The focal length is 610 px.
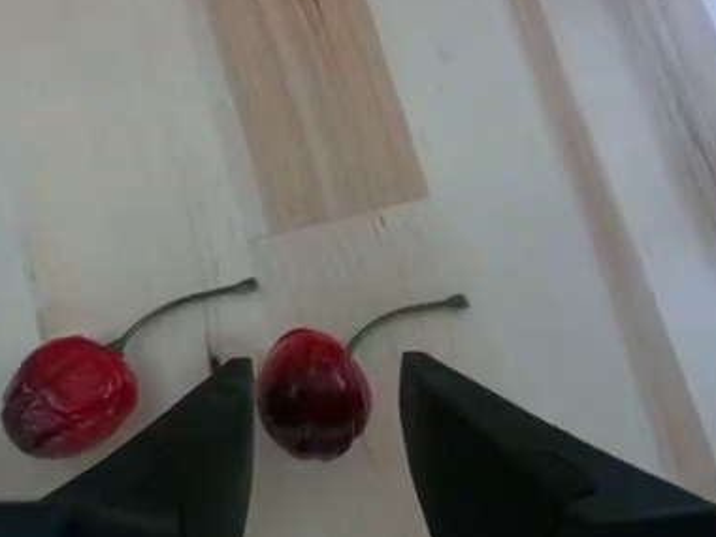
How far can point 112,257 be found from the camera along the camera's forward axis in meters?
0.123

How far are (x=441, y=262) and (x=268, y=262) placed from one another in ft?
0.126

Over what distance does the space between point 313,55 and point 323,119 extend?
0.053 feet

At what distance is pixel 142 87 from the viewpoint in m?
0.132

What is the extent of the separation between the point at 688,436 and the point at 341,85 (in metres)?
0.109

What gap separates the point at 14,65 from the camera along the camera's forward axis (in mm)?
127

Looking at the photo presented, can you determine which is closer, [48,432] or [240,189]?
[48,432]

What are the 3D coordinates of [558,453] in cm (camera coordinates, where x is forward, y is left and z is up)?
(7.2, -2.2, -2.1)

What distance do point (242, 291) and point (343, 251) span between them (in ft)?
0.078

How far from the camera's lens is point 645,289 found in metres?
0.148

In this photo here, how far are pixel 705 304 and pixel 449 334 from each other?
0.061 m

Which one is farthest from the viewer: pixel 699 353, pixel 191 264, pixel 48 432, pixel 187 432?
pixel 699 353

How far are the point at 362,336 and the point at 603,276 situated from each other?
57 millimetres

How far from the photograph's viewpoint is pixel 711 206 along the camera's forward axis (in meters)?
0.156

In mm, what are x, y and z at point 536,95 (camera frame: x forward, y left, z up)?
(153, -41, 41)

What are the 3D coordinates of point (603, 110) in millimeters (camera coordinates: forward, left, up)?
(156, -58, 38)

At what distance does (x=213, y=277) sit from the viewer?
0.127m

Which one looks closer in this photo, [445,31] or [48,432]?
[48,432]

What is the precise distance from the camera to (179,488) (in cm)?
5.9

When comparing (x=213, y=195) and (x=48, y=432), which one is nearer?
(x=48, y=432)

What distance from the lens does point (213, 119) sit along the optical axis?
0.134 metres

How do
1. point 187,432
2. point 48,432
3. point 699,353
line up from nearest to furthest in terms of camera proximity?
point 187,432, point 48,432, point 699,353

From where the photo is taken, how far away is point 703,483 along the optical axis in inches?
5.55
